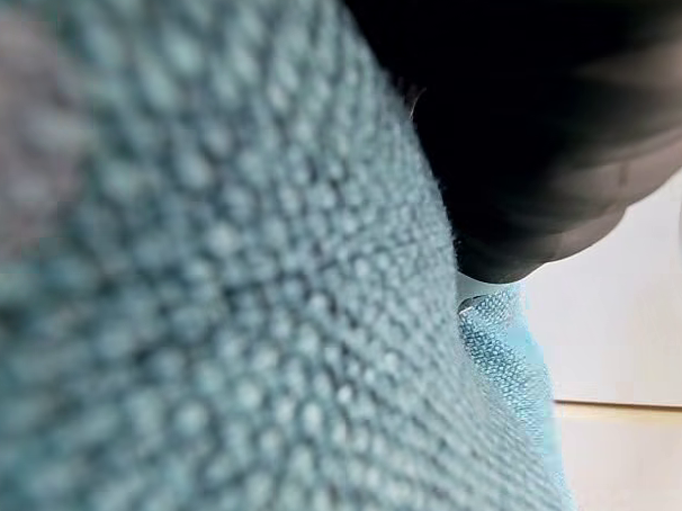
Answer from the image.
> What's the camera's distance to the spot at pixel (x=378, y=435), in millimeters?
about 52 millimeters
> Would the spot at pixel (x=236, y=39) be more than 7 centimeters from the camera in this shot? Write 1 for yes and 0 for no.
0
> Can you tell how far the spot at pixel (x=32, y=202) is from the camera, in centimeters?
about 3.6 centimeters
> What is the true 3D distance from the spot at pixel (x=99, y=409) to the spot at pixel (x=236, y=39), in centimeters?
about 4.5 centimeters
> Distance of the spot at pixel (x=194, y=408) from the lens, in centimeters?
about 4.1 centimeters
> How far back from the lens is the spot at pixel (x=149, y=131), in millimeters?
about 41 millimeters
